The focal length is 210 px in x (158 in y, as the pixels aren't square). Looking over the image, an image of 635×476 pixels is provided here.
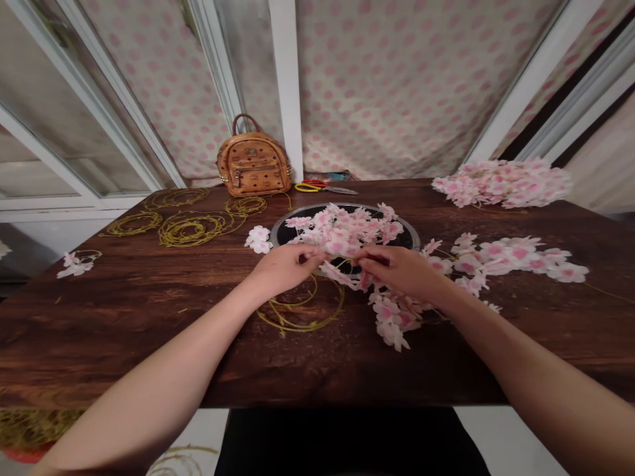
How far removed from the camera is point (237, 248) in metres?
0.42

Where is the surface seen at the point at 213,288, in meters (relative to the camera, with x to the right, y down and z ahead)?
(-0.178, 0.113, 0.337)

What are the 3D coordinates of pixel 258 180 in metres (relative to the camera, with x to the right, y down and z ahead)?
(-0.167, -0.214, 0.556)

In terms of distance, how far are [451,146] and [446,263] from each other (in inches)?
27.00

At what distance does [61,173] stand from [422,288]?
1104 millimetres

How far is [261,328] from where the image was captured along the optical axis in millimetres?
282

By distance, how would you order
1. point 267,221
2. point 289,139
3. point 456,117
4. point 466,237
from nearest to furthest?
point 466,237 < point 267,221 < point 289,139 < point 456,117

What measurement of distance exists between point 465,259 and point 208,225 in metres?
0.53

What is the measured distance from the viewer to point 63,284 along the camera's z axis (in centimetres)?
33.0

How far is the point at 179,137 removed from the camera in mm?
607

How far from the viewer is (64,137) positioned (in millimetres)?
580

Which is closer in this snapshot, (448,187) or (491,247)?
(491,247)

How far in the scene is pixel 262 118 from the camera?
1.970ft

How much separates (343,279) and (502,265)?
0.25m

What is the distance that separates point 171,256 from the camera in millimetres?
394

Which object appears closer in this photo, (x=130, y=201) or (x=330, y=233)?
(x=330, y=233)

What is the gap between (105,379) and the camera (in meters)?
0.23

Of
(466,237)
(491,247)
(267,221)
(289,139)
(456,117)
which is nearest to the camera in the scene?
(491,247)

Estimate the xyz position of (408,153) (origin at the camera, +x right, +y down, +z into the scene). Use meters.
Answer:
(0.320, -0.402, 0.766)

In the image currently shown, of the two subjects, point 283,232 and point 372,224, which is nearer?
point 372,224

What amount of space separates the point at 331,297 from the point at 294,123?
591 millimetres

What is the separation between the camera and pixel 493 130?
2.207 ft

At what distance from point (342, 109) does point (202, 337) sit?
2.596 feet
